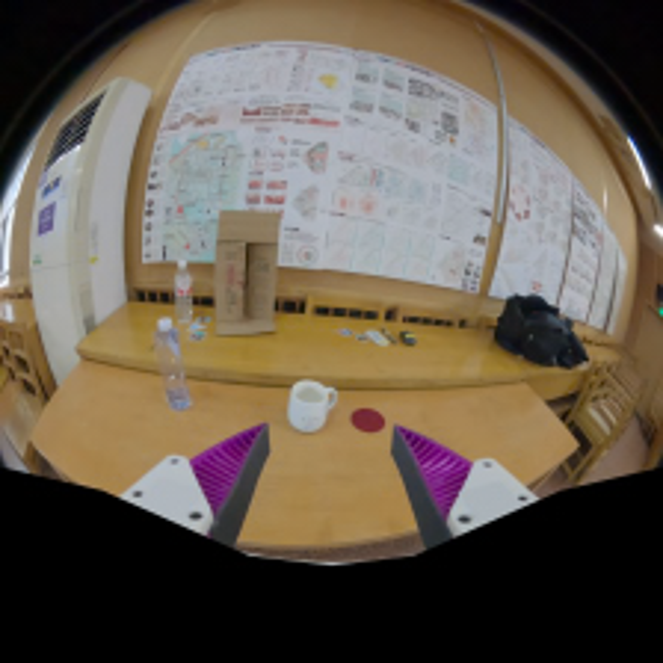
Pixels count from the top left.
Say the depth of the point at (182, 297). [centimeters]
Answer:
81.1 centimeters
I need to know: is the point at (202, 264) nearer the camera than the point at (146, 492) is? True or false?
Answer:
false
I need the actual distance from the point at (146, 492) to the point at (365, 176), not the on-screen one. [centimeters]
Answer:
112.4 centimeters
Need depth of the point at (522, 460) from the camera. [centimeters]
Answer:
50.6 centimeters
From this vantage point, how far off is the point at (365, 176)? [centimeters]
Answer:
92.1 centimeters
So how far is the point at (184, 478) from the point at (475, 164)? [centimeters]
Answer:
142.9 centimeters
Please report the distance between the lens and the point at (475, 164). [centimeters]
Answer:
91.6 centimeters
